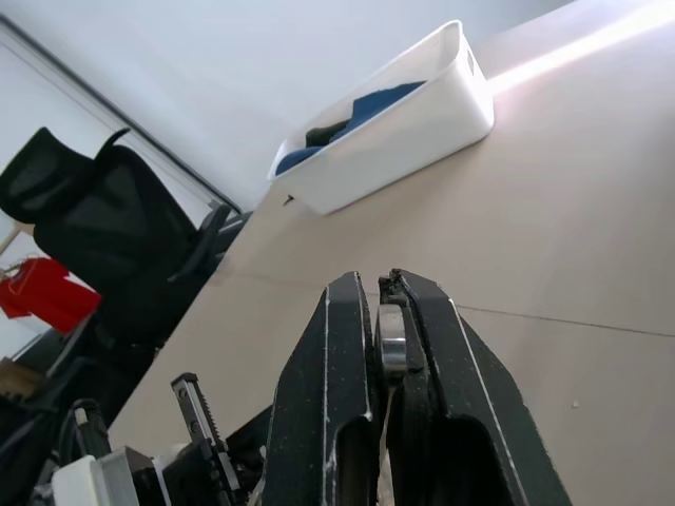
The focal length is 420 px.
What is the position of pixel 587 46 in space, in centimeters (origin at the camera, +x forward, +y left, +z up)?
(41.1, -25.4, 20.3)

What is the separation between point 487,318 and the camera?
0.293 metres

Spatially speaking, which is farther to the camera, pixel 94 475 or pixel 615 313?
pixel 615 313

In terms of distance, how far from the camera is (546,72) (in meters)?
0.430

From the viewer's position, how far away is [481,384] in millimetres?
61

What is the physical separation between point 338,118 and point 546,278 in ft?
1.119

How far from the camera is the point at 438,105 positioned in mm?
395

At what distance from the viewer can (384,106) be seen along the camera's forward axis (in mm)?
451

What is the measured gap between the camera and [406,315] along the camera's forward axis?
2.95 inches

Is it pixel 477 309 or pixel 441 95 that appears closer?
pixel 477 309

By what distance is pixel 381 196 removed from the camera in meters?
0.495

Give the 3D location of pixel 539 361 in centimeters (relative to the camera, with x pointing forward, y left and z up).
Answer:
(24.9, -12.5, -6.6)

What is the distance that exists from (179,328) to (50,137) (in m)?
0.590

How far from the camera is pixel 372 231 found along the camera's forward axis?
460mm

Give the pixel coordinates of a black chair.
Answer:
(117, 242)

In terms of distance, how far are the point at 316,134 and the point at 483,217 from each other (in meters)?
0.249
